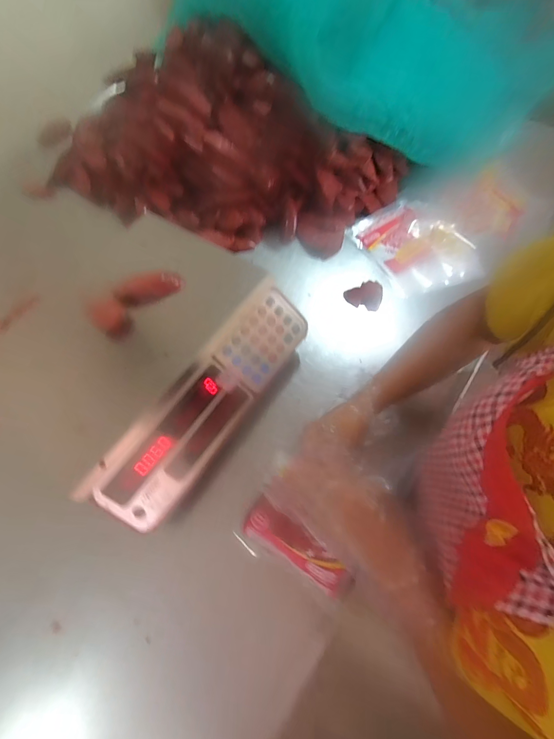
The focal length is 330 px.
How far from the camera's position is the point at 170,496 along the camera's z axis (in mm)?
394

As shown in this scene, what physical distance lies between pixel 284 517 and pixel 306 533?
3.5 cm

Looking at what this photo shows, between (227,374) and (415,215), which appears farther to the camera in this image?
(415,215)

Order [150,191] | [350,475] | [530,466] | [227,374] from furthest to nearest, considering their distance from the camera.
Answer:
[150,191] > [227,374] > [350,475] > [530,466]

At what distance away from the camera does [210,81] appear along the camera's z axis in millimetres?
542

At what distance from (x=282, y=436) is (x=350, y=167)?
0.522m

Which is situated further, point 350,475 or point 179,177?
point 179,177

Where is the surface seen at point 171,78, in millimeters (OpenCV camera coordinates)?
(-175, -484, 542)

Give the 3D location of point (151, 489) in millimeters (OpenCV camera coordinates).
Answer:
(-148, 141, 385)

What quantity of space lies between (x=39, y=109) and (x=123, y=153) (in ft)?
2.316

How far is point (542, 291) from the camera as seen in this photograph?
35.1 centimetres

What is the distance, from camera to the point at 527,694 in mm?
183

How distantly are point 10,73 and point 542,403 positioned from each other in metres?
1.417

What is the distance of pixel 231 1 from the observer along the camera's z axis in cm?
59.4

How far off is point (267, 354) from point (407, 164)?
1.768 feet

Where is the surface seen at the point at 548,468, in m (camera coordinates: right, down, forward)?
(0.178, 0.065, 0.213)

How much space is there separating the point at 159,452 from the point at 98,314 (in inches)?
7.58

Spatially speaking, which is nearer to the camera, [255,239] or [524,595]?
[524,595]

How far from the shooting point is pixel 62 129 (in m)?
0.799

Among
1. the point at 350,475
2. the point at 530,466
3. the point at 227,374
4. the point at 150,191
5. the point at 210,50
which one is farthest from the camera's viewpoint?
the point at 150,191

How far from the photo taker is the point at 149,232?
0.498 metres

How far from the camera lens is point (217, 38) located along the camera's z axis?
0.553 m

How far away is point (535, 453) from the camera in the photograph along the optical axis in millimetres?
221
